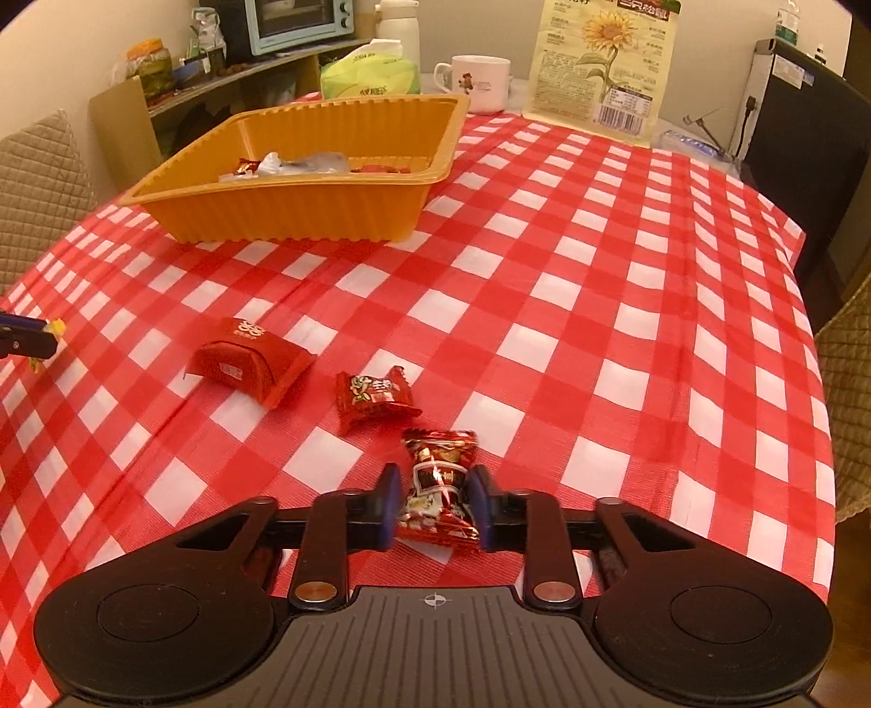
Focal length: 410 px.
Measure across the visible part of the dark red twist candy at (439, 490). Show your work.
True size ≈ 4.1 cm
Edge pixels: (438, 543), (441, 431)
Size in pixels = √((441 − 438)² + (543 − 431)²) = 112 px
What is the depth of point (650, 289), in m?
0.253
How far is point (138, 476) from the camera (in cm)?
16.5
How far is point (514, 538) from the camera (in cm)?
8.7
